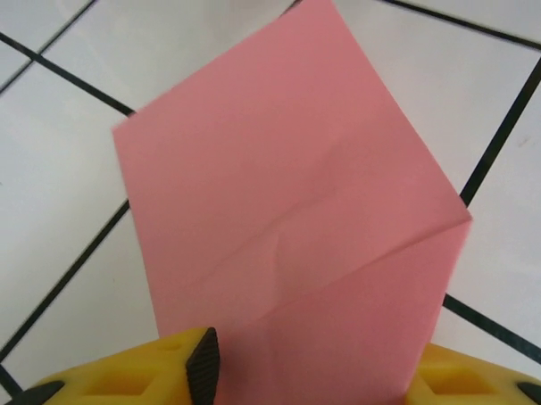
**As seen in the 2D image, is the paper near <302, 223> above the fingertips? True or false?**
true

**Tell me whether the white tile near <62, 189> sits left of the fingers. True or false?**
true

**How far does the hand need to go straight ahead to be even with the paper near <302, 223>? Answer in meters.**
0.027

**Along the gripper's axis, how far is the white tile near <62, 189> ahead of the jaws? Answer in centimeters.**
6.1

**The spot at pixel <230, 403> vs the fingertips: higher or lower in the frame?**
lower

